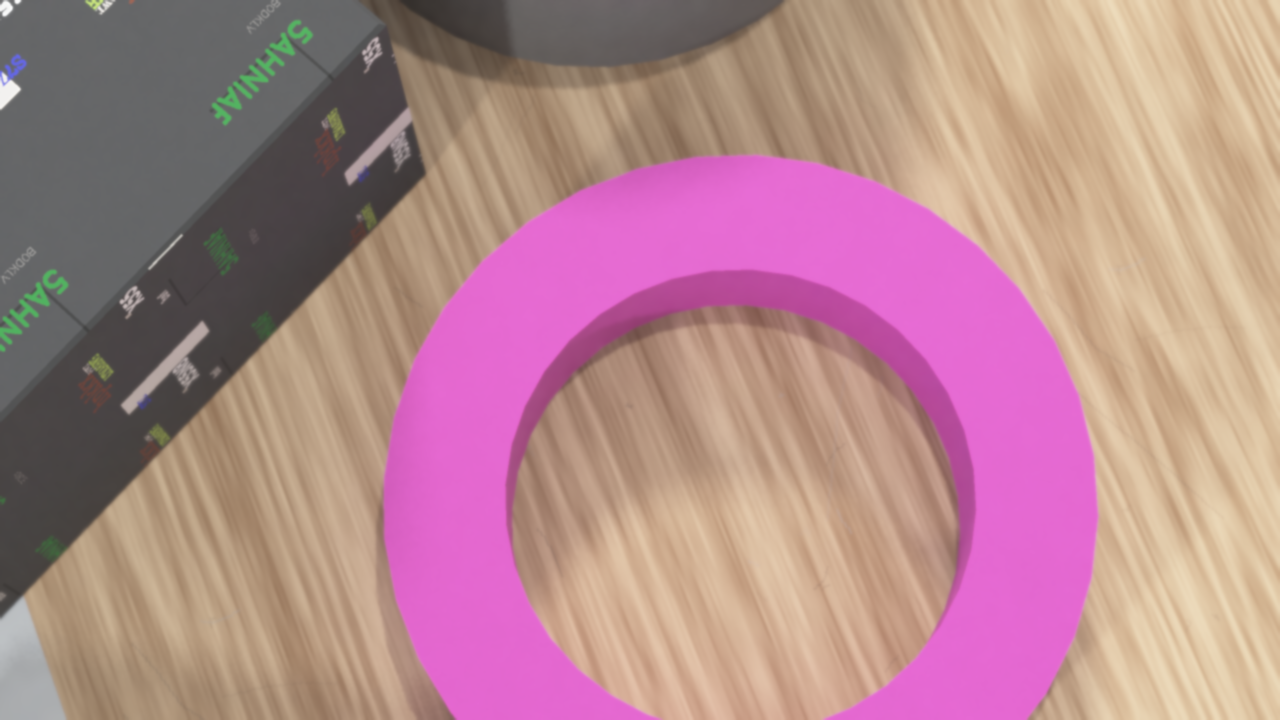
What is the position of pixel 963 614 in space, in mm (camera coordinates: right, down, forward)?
(52, 41, 442)

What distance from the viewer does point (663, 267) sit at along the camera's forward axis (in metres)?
0.455

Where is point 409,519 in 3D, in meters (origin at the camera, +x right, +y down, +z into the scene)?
(-0.037, 0.026, 0.446)

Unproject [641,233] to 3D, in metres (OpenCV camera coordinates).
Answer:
(0.000, -0.021, 0.456)

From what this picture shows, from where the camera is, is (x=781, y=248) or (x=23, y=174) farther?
(x=781, y=248)

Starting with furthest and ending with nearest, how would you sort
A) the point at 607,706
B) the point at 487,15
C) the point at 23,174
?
the point at 487,15
the point at 607,706
the point at 23,174

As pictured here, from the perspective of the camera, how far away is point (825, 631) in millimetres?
466

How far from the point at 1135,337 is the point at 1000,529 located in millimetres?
52

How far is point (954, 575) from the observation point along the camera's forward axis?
1.534ft

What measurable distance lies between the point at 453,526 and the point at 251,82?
0.270 feet

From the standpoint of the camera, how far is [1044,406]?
45.0 centimetres

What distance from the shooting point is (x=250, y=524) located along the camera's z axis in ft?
1.542

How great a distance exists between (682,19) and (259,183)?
0.301ft

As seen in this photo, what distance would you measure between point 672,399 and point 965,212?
2.40 inches

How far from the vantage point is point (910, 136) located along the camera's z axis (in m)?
0.485

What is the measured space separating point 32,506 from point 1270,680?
0.674ft

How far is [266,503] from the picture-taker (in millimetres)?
471

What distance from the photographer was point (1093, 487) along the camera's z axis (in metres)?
0.447

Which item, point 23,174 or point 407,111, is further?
point 407,111

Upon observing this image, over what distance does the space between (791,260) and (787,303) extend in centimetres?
1.9

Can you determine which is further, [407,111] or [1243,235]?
[1243,235]

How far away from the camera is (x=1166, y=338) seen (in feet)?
1.564

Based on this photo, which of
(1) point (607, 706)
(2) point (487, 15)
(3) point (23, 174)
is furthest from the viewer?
(2) point (487, 15)
